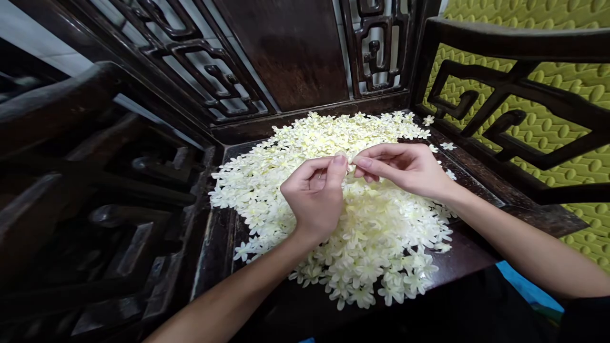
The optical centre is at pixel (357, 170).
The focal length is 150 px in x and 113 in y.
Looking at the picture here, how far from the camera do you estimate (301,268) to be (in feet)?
0.733

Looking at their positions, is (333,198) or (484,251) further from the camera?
(484,251)

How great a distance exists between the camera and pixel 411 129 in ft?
1.317

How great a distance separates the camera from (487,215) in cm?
17.9

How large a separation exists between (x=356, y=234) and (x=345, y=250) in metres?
0.027

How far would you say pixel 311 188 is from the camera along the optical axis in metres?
0.195

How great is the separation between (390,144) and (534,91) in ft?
0.789

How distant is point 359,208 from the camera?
20.9 centimetres

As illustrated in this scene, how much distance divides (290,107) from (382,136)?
9.56 inches

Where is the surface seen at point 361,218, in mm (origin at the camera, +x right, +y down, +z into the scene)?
(5, 85, 205)

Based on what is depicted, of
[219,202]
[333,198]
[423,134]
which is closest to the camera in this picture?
[333,198]

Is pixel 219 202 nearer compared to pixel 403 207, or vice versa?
pixel 403 207

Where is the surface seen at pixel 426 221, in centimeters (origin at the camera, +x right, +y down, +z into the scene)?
(10.4, 10.3, 23.4)

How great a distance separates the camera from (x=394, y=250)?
0.715 ft

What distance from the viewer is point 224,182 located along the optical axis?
317 millimetres

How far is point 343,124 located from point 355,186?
0.740 feet

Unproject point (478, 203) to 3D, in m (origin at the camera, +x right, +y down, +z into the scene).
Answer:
(0.140, 0.052, 0.177)

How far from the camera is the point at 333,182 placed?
163mm

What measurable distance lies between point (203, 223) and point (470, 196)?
16.92 inches

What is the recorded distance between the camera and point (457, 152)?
0.352 meters

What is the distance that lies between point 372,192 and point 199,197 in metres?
0.329

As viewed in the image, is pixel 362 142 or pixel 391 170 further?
pixel 362 142

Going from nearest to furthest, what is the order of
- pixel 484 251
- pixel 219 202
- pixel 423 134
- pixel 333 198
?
1. pixel 333 198
2. pixel 484 251
3. pixel 219 202
4. pixel 423 134
